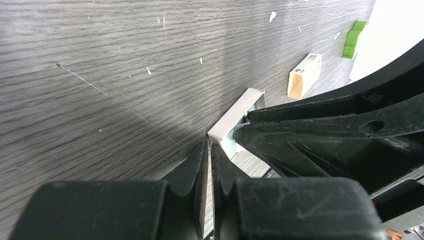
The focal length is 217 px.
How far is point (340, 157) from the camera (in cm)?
12.5
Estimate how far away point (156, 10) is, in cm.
9.1
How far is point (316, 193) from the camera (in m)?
0.033
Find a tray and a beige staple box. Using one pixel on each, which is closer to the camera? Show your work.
Tray: at (235, 112), depth ≈ 15.8 cm
Beige staple box: at (304, 76), depth ≈ 22.7 cm
Depths: 15.8 < 22.7
Closer to the camera: tray
